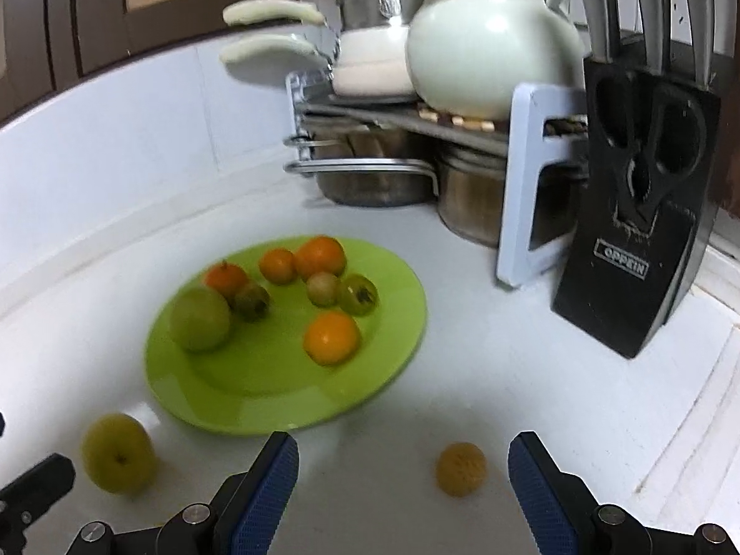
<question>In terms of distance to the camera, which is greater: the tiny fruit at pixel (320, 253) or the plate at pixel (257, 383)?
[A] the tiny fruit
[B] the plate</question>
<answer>A</answer>
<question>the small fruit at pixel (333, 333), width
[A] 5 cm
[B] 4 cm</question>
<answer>B</answer>
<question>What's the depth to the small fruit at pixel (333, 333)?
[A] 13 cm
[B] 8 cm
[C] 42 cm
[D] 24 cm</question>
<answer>D</answer>
